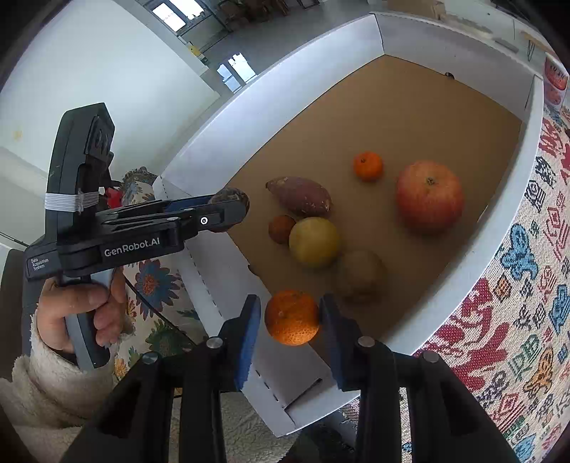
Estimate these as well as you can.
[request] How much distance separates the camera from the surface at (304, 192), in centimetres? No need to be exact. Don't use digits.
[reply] Twenty-one centimetres.
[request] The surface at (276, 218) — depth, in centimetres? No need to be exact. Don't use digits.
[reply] Twenty-three centimetres.
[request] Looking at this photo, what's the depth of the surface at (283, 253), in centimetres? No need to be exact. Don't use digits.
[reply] Twenty-four centimetres.
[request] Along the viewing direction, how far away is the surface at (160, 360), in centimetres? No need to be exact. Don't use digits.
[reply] Six centimetres.
